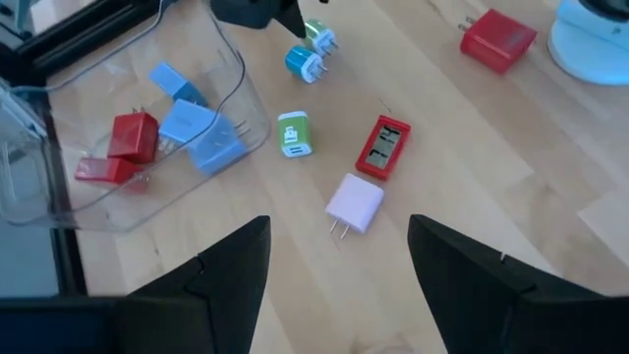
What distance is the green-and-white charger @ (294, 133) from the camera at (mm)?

334 millimetres

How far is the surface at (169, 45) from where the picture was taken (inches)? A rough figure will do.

18 inches

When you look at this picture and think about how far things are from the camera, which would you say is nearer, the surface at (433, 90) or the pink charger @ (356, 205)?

the pink charger @ (356, 205)

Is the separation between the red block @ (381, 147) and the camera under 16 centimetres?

no

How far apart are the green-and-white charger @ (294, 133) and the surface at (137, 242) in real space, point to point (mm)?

222 millimetres

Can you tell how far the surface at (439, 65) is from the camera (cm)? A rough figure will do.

36 centimetres

